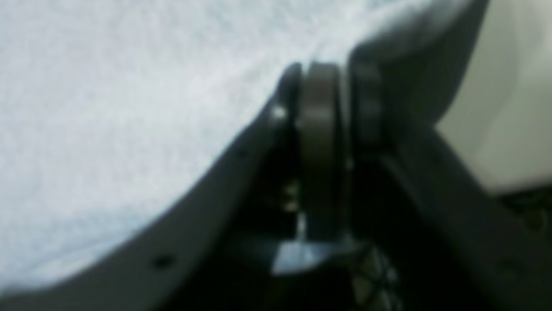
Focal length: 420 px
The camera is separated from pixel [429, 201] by 3 in.
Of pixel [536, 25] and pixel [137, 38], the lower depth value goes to pixel [536, 25].
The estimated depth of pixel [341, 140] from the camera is 4 in.
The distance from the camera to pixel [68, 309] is 2 in.
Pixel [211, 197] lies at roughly 3 in from the camera.
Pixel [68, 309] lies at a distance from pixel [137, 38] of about 6 in.
